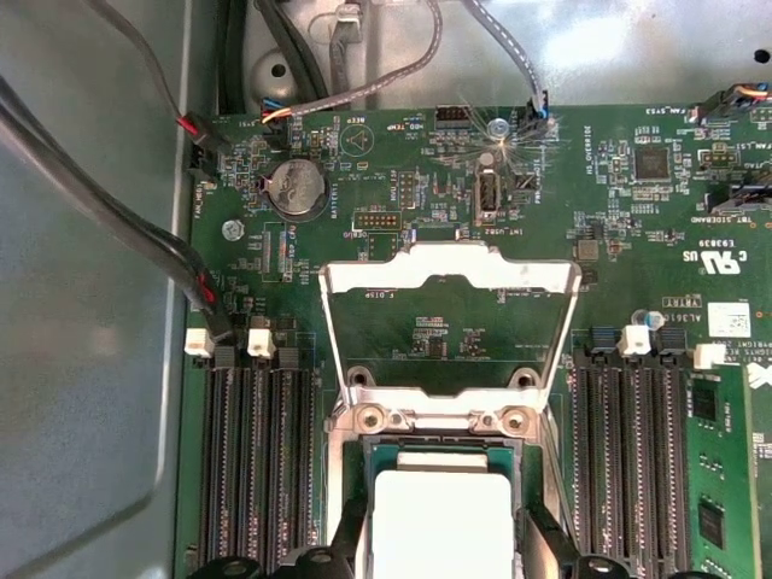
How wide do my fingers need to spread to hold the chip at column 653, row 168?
1.1 cm
